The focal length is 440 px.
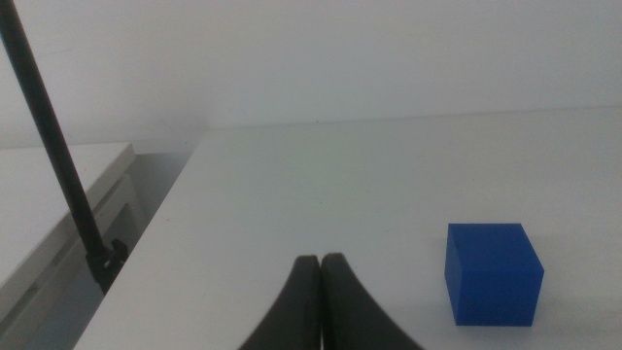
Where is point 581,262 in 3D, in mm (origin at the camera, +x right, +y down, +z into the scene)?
(210, 68, 343)

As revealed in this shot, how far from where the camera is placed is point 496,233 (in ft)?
1.008

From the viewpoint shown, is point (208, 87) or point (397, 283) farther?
point (208, 87)

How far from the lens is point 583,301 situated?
31.0 cm

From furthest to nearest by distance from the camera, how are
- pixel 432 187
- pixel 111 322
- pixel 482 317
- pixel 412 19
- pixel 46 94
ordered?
pixel 412 19 → pixel 432 187 → pixel 46 94 → pixel 111 322 → pixel 482 317

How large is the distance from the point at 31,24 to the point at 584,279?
67.7cm

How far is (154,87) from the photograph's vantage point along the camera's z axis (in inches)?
24.04

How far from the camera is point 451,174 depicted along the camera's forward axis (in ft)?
1.558

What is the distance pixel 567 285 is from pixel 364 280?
0.147m

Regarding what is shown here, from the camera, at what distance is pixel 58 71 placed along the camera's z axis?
23.84 inches

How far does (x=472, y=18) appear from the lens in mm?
554

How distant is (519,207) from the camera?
41.2 centimetres

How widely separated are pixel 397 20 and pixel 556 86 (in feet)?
0.756

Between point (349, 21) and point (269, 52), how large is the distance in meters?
0.110

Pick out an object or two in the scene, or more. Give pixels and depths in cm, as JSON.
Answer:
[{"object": "black pole", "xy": [58, 155], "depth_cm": 40.8}]

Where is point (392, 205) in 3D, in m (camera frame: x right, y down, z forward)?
(0.080, 0.030, 0.434)

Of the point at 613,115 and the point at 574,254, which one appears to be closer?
the point at 574,254

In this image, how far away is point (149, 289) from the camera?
36.1 centimetres
